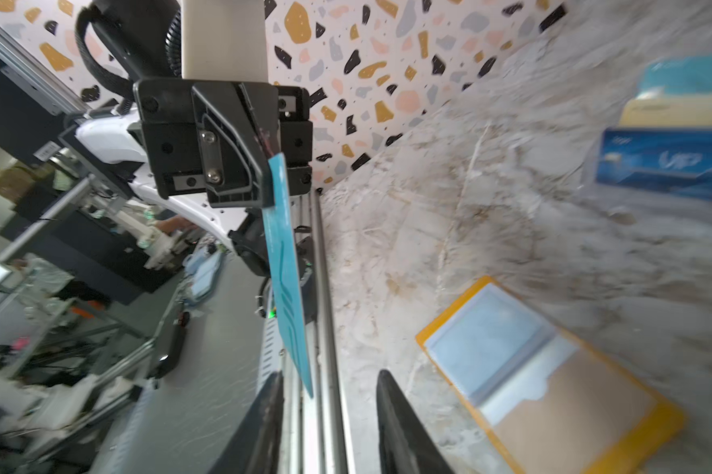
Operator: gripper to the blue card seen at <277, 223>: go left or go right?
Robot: Left
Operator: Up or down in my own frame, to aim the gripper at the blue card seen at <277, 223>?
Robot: Up
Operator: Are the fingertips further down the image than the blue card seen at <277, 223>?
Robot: Yes
